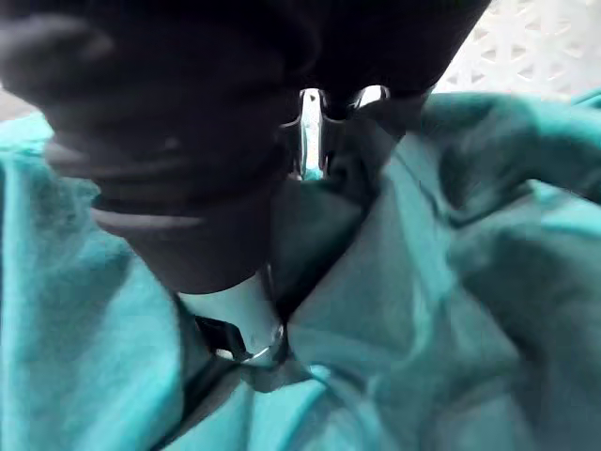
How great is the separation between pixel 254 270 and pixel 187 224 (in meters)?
0.017

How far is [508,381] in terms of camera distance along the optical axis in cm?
7.0

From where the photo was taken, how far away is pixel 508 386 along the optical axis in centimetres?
6.9

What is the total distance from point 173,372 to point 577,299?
0.094 meters

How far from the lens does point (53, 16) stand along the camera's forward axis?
29 millimetres

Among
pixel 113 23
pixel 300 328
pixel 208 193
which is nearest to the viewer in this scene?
pixel 113 23

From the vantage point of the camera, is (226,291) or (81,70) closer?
(81,70)

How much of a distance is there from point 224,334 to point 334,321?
0.096ft

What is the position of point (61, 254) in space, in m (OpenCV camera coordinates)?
(-0.051, 0.004, 0.063)

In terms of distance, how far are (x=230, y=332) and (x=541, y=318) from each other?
75 millimetres

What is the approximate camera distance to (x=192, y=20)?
32 mm

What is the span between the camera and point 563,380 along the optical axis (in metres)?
0.063

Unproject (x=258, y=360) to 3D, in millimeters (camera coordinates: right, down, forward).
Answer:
(-9, 34, 78)

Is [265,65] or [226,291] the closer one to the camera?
[265,65]

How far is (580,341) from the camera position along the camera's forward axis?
0.061 meters

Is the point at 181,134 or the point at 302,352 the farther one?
the point at 302,352

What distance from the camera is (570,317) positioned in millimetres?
64

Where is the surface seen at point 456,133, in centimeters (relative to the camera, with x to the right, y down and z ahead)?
(4.5, -2.8, 7.7)

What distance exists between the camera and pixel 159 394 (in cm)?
6.5

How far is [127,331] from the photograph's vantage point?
6.7 centimetres

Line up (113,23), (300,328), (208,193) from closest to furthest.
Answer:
(113,23)
(208,193)
(300,328)

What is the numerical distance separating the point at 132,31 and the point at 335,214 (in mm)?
63
